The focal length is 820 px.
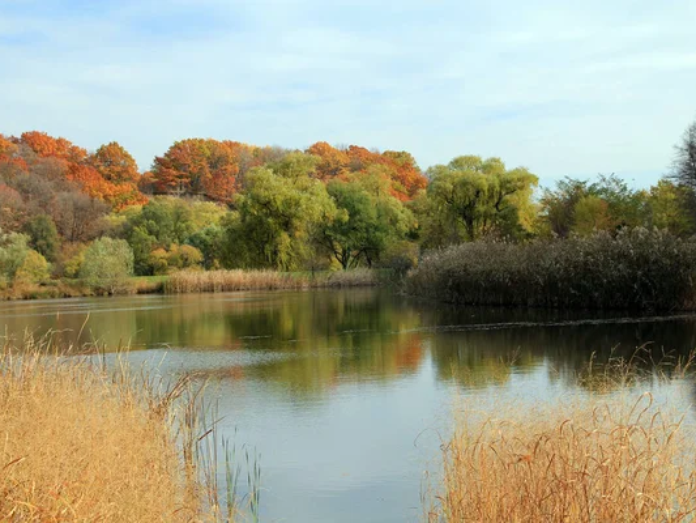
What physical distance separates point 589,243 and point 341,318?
7.42 meters

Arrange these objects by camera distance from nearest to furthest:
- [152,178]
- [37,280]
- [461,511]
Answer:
[461,511], [37,280], [152,178]

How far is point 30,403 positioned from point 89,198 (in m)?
52.4

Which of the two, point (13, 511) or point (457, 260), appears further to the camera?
point (457, 260)

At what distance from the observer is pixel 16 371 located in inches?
327

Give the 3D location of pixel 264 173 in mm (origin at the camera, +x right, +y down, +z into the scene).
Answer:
(-4761, -5020, 46552)

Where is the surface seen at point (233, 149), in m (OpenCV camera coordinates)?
(-10.27, -9.98, 73.03)

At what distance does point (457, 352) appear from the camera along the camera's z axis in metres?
15.3

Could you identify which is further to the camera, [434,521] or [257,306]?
[257,306]

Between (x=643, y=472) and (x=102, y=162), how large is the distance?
66.4 meters

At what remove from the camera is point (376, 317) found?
24.5m

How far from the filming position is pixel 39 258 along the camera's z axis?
4419cm

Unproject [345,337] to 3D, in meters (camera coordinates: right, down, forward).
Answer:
(-0.06, 1.78, 19.08)

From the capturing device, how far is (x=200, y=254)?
48049 millimetres

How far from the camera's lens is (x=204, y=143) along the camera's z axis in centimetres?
7136

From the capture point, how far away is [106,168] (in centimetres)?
6612

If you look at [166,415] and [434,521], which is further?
[166,415]

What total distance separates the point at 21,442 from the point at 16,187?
5414cm

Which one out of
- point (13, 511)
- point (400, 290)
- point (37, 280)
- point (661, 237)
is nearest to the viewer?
point (13, 511)

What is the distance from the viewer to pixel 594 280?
72.0 feet

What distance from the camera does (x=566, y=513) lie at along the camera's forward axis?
469 cm

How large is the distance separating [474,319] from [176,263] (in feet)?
96.1

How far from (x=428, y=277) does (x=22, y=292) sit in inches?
859
